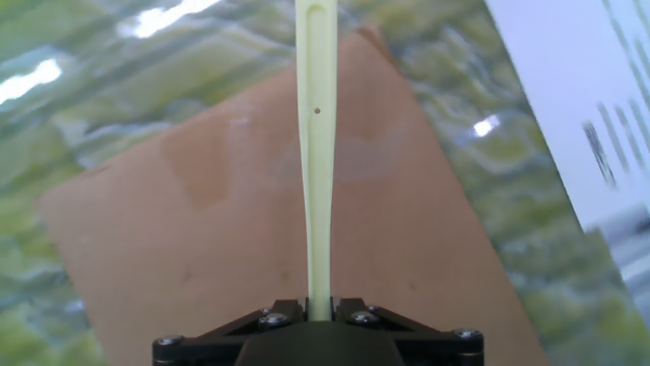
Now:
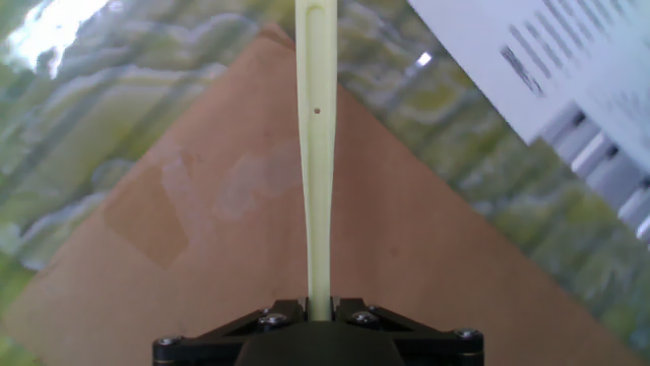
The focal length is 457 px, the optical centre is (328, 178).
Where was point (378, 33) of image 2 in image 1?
[468, 66]
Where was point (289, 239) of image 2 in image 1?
hidden
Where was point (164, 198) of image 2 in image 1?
[218, 148]
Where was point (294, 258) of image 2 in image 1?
hidden
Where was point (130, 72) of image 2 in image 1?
[231, 28]
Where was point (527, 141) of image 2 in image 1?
[584, 228]
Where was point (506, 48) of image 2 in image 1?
[590, 125]
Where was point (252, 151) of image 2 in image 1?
hidden
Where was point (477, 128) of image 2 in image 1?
[537, 194]
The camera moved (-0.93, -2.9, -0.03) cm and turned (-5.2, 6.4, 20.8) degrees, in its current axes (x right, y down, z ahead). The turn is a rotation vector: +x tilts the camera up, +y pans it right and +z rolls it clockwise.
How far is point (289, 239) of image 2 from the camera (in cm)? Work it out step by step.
Match in image 1: hidden, so can't triangulate
Estimated depth ≈ 33.5 cm
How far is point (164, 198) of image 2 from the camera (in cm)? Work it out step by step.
Match in image 1: (218, 148)
Lens distortion: small
Corrected for the turn = (218, 148) rotated by (5.2, -6.4, -20.8) degrees = (151, 157)
Parallax in y = 157 - 198 = -41 px
Pixels from centre = 157 - 178 = -21 px
Depth = (focal length × move down - pixels from centre × move ahead) / parallax = (457 × (-2.9) - (-21) × (-0.03)) / (-41) = (-1325.3 - 0.63) / (-41) = -1325.93 / (-41) = 32.3 cm
